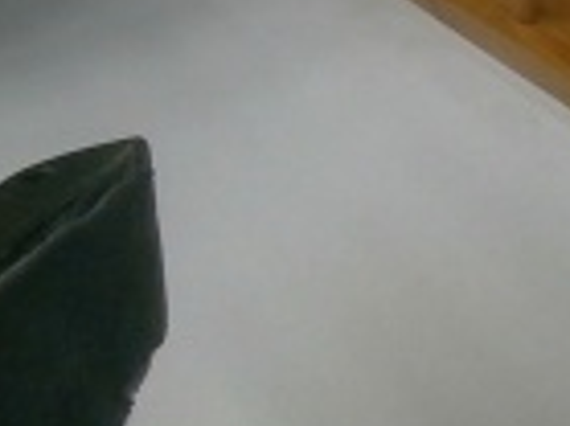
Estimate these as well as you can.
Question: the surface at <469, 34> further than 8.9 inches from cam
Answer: yep

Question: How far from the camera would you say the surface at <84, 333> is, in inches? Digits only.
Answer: 3.1

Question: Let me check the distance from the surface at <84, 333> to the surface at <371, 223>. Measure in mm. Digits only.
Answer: 200

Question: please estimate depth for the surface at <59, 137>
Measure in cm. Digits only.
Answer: 33.2

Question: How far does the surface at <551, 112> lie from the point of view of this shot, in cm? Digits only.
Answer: 28.1

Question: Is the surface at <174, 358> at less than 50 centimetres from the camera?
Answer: yep

